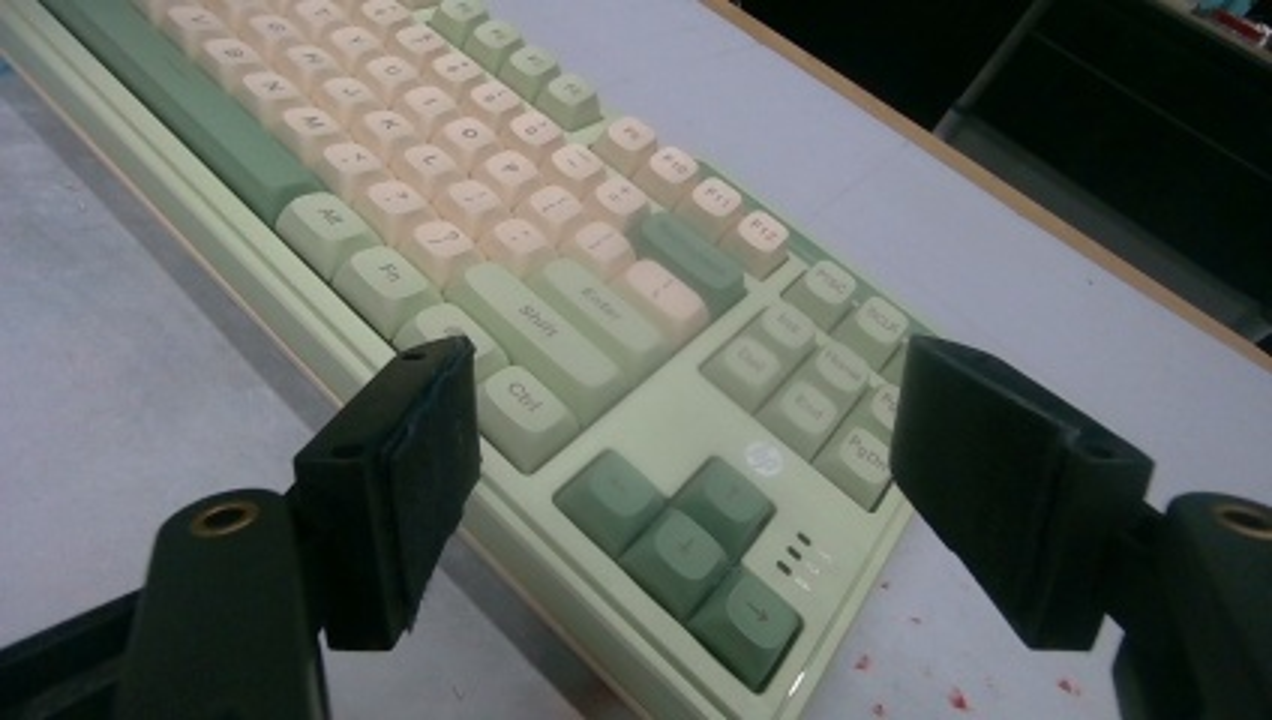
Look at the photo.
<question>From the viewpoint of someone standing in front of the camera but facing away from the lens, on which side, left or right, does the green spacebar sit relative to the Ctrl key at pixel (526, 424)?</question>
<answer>left</answer>
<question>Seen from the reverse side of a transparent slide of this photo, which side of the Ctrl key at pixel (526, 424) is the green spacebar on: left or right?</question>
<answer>right</answer>
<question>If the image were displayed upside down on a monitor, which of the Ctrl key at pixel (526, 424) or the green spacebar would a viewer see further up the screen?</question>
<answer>the Ctrl key</answer>
